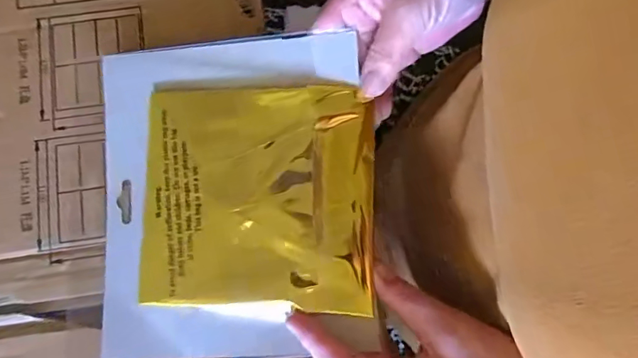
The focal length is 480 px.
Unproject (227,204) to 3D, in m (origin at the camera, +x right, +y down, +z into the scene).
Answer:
(-0.056, 0.015, 0.286)

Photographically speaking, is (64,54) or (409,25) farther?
(64,54)

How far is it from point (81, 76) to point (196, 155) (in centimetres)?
10.5

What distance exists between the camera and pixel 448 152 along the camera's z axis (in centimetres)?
31.0

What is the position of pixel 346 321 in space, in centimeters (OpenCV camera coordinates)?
(1.5, 8.1, 27.1)

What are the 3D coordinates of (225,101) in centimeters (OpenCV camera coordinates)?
(-5.8, -4.8, 29.3)

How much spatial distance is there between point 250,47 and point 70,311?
19.9 cm

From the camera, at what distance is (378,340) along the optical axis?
0.264 m

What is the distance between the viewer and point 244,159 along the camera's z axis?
0.955 ft

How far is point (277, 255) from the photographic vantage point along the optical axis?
0.281 meters

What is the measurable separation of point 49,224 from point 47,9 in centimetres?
15.4

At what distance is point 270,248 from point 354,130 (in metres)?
0.088

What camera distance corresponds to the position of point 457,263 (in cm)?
30.2

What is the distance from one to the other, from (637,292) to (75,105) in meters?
0.318

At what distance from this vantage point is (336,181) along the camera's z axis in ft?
0.956

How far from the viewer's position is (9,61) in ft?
1.036

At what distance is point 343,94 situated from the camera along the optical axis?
0.299 meters

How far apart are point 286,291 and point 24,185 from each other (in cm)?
18.5

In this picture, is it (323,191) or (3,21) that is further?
(3,21)

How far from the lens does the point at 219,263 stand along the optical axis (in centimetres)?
28.3

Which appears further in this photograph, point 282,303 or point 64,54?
point 64,54
